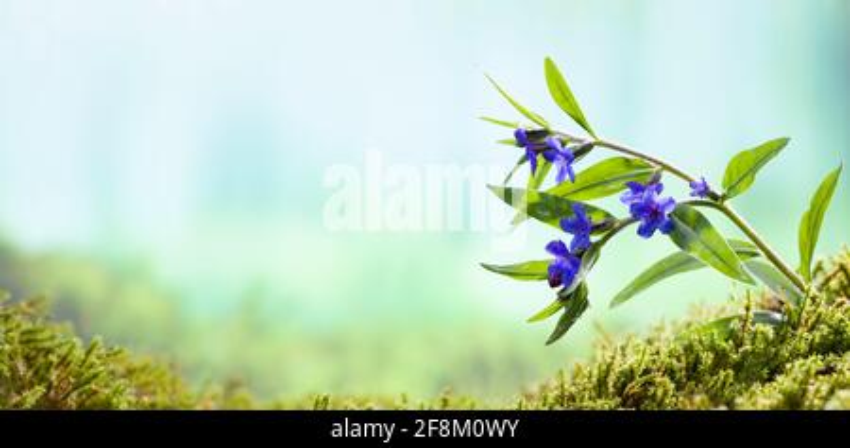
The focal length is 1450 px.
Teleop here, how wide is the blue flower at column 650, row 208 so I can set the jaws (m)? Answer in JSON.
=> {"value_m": 0.020}
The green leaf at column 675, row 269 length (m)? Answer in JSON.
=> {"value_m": 0.073}
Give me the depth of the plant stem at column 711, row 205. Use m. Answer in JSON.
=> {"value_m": 0.670}
